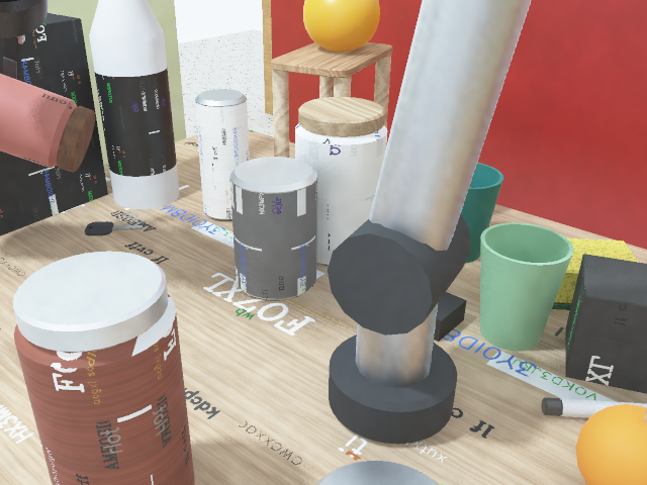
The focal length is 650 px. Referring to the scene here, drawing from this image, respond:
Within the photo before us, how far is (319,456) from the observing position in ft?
1.352

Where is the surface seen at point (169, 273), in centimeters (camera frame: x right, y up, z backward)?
(-14.6, -2.9, -60.7)

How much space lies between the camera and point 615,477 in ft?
1.170

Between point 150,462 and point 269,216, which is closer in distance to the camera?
point 150,462

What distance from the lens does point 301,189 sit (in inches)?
20.62

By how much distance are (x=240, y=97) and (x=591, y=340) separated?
1.310ft

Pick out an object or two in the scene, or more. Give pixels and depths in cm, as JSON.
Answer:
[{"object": "key", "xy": [106, 228], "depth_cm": 68.0}, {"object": "jar", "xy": [104, 371], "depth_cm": 29.1}]

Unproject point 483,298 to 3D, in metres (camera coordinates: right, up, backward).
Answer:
(0.125, -0.044, -0.510)

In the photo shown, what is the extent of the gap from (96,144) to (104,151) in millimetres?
277

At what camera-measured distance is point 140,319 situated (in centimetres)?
29.5

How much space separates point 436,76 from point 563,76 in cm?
51.0

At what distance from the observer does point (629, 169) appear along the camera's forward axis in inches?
29.59

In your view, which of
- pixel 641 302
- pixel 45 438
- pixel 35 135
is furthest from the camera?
pixel 35 135

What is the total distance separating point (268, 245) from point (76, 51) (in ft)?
1.072

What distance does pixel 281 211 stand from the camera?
52.4cm

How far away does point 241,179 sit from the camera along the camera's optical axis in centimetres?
52.8

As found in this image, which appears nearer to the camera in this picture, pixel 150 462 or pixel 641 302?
pixel 150 462

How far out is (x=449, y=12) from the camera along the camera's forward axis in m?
0.303
